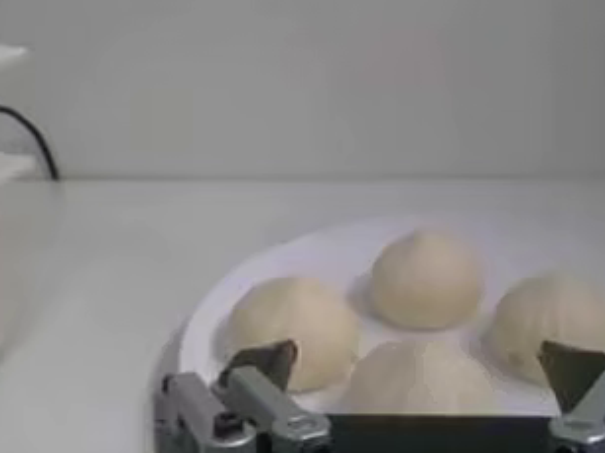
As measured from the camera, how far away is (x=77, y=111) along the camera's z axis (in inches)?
26.11

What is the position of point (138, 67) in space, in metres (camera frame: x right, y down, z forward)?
(-0.153, -0.152, 0.637)

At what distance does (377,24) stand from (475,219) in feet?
0.667

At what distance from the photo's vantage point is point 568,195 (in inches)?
25.26

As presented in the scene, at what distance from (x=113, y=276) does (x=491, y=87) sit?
38.2cm

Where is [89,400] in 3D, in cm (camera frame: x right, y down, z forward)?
(-12.4, 10.3, 40.7)

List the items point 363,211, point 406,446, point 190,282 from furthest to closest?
point 363,211 > point 190,282 > point 406,446

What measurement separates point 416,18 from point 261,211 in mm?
239

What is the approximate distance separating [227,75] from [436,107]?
20.4 cm

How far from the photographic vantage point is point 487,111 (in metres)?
0.617

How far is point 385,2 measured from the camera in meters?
0.582

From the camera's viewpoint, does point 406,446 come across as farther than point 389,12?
No

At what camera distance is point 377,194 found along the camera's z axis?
0.653 meters

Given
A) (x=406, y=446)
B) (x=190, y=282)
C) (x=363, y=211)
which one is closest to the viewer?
(x=406, y=446)

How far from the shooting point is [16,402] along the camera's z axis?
0.409m

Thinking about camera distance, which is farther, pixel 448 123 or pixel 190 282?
pixel 448 123

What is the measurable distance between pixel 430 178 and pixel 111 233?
1.024ft

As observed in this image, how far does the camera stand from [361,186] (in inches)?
26.26

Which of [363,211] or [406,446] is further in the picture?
[363,211]

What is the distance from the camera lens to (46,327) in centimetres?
48.0

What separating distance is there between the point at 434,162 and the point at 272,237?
7.25 inches

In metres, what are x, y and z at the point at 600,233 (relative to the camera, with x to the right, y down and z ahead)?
(0.279, 0.007, 0.574)

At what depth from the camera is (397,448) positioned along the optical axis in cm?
15.0
